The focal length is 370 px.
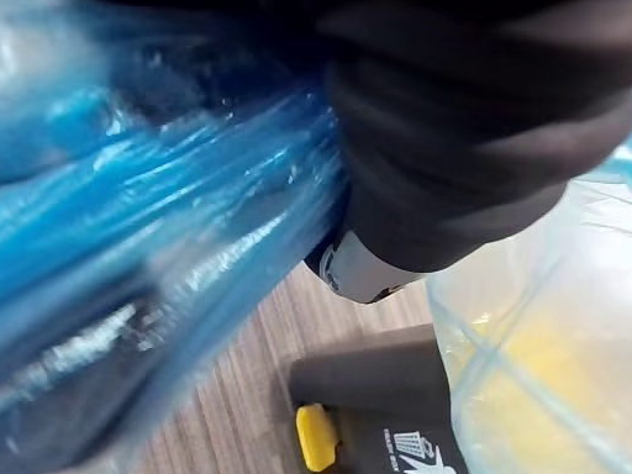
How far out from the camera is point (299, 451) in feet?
2.472

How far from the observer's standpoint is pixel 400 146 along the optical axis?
0.071 metres

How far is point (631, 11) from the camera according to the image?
4.4cm

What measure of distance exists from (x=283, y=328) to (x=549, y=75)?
78.2 cm

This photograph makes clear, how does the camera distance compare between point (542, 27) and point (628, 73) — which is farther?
point (542, 27)

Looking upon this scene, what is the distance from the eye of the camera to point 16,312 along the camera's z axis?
0.256 feet

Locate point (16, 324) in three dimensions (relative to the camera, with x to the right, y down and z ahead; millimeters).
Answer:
(-63, 18, 78)

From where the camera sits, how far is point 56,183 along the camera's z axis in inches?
2.79

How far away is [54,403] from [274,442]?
735 millimetres

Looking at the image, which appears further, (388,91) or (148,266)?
(148,266)

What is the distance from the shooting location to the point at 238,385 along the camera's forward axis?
2.294 feet

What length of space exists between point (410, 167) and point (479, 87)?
19mm

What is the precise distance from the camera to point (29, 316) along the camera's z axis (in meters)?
0.079

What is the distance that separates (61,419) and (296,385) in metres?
0.753

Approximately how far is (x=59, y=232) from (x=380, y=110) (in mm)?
73

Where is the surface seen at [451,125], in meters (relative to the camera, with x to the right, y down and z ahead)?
(0.023, -0.019, 0.064)

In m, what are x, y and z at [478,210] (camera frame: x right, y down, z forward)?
(0.040, -0.007, 0.092)

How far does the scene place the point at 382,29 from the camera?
6.3cm

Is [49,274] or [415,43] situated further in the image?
[49,274]

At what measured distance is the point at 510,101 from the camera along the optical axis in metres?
0.061

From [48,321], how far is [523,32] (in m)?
0.121
